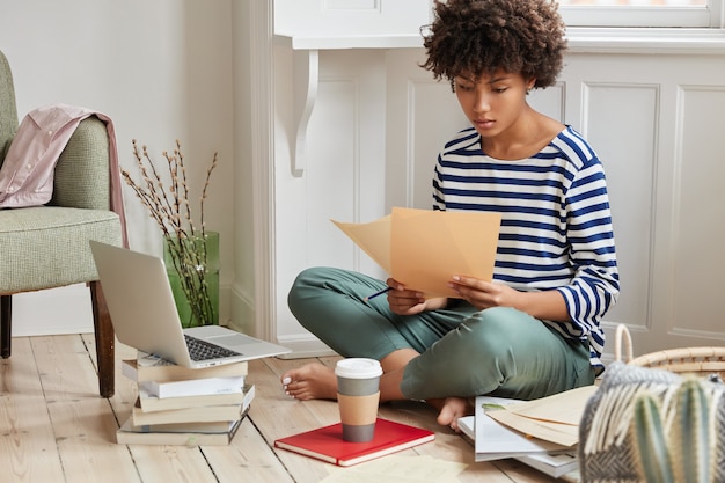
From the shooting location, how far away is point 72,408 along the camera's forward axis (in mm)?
2262

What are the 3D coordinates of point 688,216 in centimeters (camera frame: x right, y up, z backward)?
(75, 6, -248)

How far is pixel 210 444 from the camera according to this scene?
6.65 ft

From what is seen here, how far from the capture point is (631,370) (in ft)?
4.15

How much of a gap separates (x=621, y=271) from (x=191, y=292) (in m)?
1.10

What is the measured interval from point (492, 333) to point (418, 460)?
275 millimetres

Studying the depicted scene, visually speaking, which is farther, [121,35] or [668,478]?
[121,35]

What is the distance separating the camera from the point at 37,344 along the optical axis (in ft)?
9.21

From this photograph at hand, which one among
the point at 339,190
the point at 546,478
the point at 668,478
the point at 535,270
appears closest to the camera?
the point at 668,478

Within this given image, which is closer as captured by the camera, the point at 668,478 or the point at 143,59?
the point at 668,478

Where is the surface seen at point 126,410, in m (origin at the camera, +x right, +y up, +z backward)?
(-0.49, -0.35, -2.25)

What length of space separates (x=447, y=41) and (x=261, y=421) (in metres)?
0.85

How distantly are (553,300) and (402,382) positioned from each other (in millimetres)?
339

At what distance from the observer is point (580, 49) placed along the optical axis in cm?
250

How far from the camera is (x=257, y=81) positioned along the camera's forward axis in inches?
107

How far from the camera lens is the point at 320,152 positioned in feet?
8.86

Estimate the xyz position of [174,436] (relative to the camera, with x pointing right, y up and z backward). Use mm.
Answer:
(-353, -365, -2025)

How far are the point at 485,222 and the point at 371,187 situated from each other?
85cm

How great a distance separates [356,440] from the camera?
1.99 metres

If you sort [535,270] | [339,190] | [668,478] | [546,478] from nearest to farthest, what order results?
[668,478] < [546,478] < [535,270] < [339,190]

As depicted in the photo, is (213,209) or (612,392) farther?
(213,209)

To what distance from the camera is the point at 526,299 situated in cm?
211

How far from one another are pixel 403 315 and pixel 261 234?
608 mm
